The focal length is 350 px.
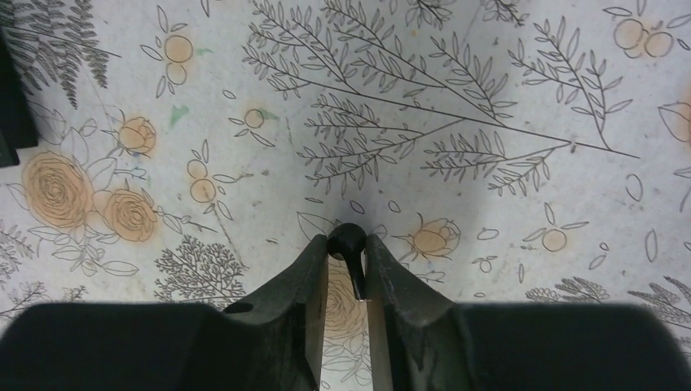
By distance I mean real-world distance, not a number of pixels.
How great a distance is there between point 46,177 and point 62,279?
0.056m

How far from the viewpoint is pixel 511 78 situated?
129 millimetres

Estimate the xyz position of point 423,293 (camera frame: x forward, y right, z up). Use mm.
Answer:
(84, 18, -23)

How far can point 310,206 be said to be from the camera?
0.505 ft

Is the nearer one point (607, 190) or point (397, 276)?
point (397, 276)

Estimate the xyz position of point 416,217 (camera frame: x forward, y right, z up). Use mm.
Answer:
(147, 28, -8)

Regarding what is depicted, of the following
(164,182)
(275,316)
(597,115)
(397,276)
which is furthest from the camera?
(164,182)

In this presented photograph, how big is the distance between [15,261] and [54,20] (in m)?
0.129

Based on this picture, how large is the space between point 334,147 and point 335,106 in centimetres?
1.6

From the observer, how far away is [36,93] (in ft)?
0.535

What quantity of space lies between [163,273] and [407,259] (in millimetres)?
121

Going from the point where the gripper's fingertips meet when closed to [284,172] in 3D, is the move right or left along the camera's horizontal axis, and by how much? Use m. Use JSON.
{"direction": "left", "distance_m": 0.027}

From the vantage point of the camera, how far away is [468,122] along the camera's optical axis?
0.443 feet

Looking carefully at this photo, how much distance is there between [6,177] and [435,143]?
0.695 feet

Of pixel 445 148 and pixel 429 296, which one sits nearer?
pixel 429 296

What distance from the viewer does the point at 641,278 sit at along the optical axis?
0.138 meters

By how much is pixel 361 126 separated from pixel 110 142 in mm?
118

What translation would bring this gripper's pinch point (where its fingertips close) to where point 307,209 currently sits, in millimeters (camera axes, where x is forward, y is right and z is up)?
(5, -17, 14)

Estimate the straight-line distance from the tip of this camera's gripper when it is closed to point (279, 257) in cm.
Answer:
3.4

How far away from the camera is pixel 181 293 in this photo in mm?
177

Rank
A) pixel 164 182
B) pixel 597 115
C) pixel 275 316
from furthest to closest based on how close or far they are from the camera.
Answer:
pixel 164 182 → pixel 597 115 → pixel 275 316

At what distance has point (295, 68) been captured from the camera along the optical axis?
141mm

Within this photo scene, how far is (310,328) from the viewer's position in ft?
0.265

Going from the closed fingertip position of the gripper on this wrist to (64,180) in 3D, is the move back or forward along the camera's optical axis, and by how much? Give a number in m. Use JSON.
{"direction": "forward", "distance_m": 0.023}

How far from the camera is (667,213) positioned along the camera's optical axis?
131 millimetres

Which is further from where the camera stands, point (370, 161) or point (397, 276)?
point (370, 161)

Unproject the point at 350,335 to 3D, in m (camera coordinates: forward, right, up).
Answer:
(0.166, 0.001, -0.064)
